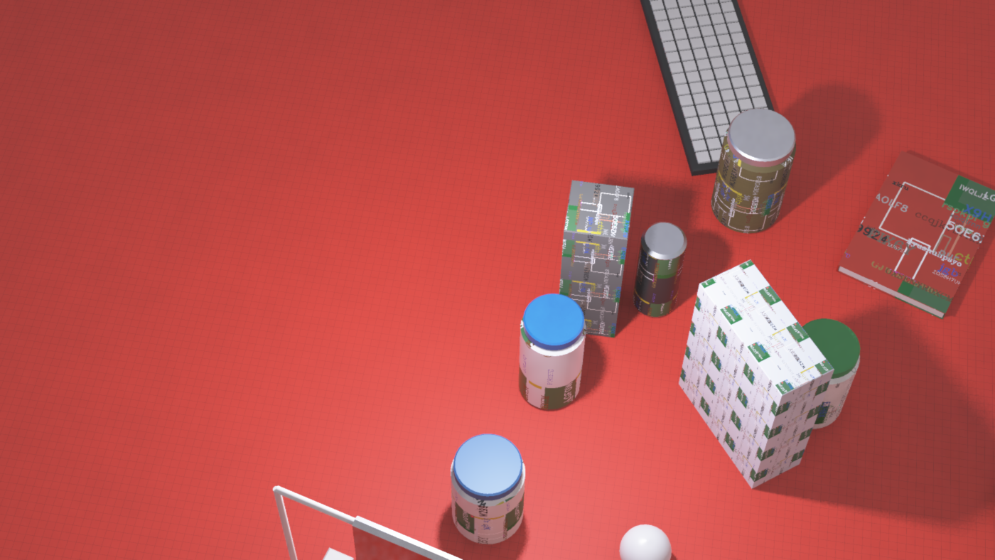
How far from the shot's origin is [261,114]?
212.9cm

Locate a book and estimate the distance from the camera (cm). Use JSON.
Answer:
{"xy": [920, 234], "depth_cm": 201.4}

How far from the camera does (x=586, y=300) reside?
1.886 metres

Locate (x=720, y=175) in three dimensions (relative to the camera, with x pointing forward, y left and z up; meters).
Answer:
(1.978, -0.273, 0.128)

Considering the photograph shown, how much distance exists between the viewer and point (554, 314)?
5.863 feet

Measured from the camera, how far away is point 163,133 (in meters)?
2.111

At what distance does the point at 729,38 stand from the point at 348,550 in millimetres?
883

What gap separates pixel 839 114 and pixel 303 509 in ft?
2.904

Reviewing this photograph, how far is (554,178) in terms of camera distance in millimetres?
2076

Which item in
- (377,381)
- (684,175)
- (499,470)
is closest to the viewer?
(499,470)

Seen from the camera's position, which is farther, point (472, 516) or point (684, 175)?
point (684, 175)

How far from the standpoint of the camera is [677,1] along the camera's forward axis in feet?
7.301

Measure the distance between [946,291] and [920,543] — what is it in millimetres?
335

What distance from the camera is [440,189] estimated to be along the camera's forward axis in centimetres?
206.5

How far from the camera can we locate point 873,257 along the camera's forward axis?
78.55 inches

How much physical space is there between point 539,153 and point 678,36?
268 mm

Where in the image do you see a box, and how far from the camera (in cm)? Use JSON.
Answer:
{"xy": [595, 251], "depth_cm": 179.9}

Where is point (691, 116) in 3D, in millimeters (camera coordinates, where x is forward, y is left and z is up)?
(2113, -255, 215)

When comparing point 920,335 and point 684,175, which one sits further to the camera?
point 684,175
